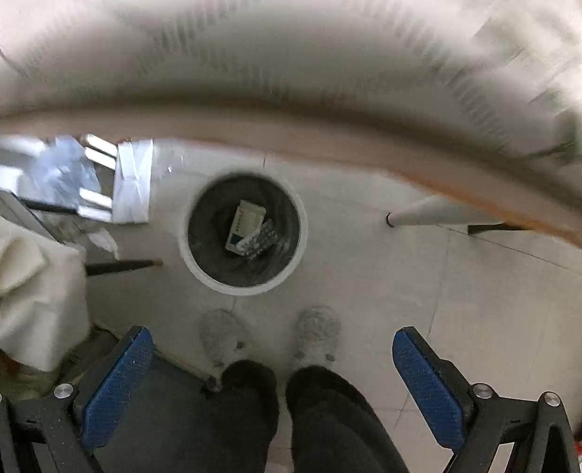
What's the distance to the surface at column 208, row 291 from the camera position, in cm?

80.8 centimeters

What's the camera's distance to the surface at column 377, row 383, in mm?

773 millimeters

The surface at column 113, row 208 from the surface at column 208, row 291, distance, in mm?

416 millimeters

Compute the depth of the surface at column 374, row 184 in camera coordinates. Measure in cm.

80.5 centimeters

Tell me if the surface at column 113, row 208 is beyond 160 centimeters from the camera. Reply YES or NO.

NO

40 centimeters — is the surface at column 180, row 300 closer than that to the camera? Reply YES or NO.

NO

